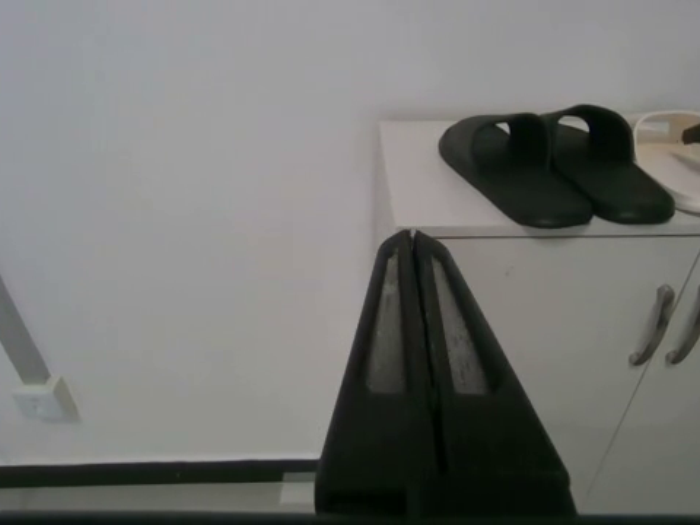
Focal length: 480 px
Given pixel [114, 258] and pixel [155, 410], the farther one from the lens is pixel [155, 410].
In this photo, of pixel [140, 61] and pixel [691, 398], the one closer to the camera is pixel [691, 398].
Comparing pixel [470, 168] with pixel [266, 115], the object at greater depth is pixel [266, 115].
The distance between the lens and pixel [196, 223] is 0.695 meters.
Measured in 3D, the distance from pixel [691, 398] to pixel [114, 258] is 0.775 meters.
